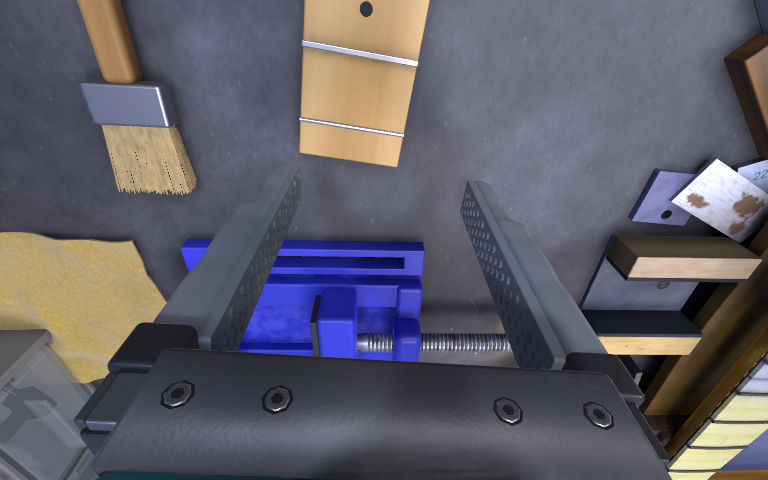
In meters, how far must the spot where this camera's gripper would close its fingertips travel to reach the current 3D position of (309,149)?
0.058

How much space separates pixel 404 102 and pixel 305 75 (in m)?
0.051

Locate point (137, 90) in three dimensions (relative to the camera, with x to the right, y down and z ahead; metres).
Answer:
(-0.126, -0.076, 0.181)

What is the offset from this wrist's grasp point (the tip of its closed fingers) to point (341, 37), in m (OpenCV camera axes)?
(-0.020, -0.072, 0.001)

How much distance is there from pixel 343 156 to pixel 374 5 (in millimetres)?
73

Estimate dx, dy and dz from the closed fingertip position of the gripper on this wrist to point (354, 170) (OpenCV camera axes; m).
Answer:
(-0.018, -0.020, 0.055)

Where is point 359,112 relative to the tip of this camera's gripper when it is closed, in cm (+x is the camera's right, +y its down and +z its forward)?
(-1.2, -4.3, 2.0)

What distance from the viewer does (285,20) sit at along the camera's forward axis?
0.177 m

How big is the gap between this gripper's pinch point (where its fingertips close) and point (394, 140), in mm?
43

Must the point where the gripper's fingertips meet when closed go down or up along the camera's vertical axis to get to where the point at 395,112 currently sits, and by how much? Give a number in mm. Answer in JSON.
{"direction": "up", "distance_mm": 44}

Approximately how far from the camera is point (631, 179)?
22.8 centimetres

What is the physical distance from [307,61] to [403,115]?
0.054 meters

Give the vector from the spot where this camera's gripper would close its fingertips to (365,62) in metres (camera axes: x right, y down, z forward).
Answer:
(-0.009, -0.063, 0.007)

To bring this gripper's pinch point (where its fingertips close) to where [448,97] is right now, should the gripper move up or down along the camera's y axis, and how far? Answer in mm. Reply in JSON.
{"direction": "up", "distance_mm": 56}

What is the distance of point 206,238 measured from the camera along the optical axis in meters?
0.247

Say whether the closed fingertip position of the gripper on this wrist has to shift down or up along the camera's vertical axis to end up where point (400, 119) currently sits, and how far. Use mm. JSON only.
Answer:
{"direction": "up", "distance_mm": 41}

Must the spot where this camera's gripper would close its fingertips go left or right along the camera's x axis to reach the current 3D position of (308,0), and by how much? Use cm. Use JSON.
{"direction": "left", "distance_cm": 3.4}

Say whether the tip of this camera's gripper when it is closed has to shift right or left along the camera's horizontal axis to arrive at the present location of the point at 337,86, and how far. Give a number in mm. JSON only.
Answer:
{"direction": "left", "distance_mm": 23}

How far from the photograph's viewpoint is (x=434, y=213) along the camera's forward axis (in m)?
0.239

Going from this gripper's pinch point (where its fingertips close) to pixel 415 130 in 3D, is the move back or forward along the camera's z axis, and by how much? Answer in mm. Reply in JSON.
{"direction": "forward", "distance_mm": 42}
